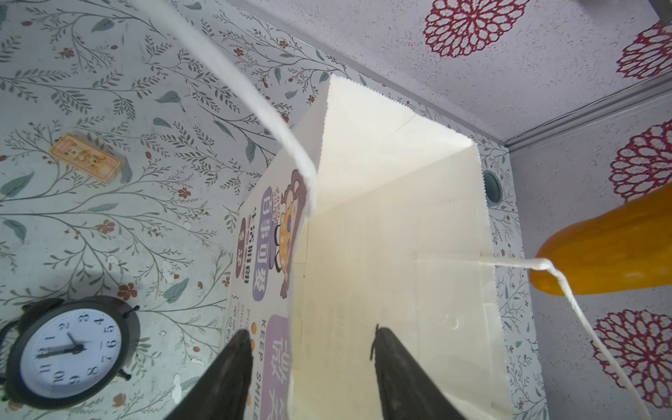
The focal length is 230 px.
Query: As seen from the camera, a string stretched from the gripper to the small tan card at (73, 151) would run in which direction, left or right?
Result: left
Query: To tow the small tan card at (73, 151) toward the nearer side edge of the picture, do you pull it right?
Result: no
